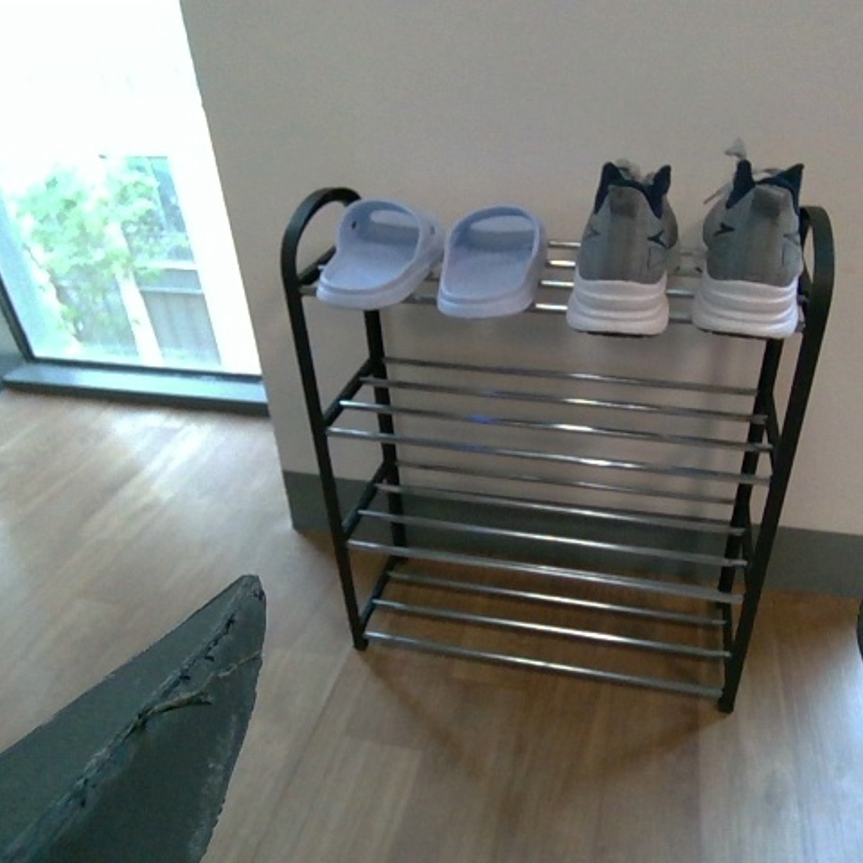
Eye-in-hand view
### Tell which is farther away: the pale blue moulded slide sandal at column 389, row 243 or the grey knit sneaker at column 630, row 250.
The farther one is the pale blue moulded slide sandal.

